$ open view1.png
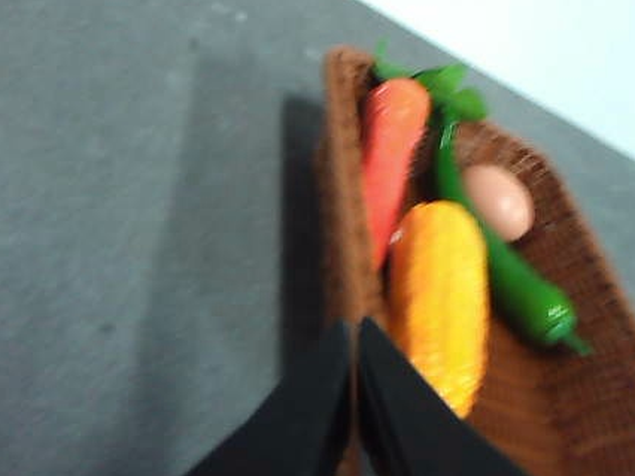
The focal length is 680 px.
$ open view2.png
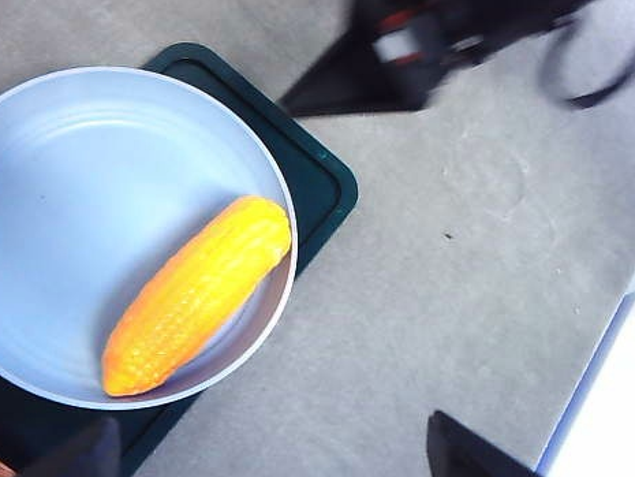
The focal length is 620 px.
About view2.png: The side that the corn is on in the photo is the left.
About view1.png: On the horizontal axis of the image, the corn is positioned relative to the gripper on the right.
